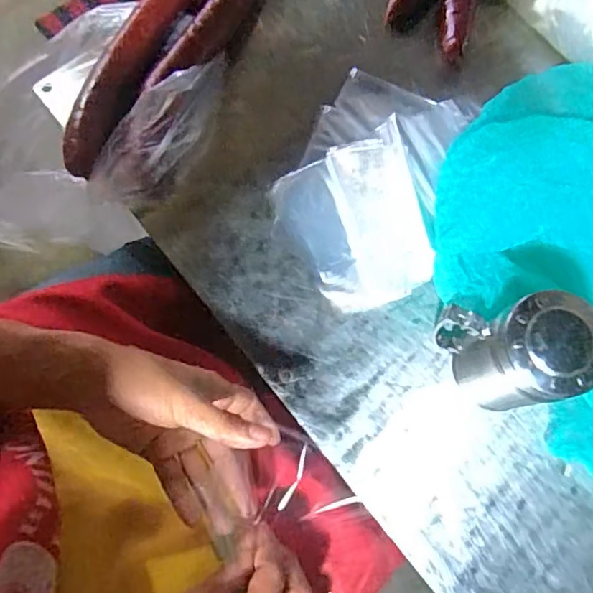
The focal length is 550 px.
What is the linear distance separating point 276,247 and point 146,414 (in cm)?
21.4

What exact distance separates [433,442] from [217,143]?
35.8 centimetres

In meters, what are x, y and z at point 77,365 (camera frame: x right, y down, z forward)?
(-0.148, 0.046, 0.394)

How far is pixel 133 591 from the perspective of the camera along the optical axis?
0.42 meters

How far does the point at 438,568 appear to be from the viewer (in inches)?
18.54

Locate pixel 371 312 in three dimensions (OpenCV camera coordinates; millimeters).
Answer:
(72, 15, 523)

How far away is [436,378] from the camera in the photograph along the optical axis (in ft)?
1.67

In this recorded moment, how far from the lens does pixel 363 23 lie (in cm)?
61.1

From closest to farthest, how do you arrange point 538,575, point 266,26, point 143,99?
point 538,575 → point 143,99 → point 266,26

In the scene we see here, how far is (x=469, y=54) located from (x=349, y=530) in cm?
50.6

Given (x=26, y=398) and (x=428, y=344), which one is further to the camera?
(x=428, y=344)

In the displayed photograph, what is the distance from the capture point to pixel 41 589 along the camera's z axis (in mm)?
380

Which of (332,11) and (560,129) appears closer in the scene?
(560,129)

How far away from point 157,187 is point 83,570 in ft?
1.07

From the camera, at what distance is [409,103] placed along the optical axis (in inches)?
22.60

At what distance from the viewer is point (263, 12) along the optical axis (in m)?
0.61

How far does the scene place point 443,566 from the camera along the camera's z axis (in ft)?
1.55

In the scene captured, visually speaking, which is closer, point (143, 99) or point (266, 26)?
point (143, 99)

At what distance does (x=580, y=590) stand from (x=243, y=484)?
29.4cm

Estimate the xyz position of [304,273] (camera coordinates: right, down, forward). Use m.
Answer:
(0.008, -0.023, 0.537)

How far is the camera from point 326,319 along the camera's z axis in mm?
523

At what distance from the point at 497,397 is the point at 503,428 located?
28 mm

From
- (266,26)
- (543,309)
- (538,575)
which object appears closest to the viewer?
(543,309)
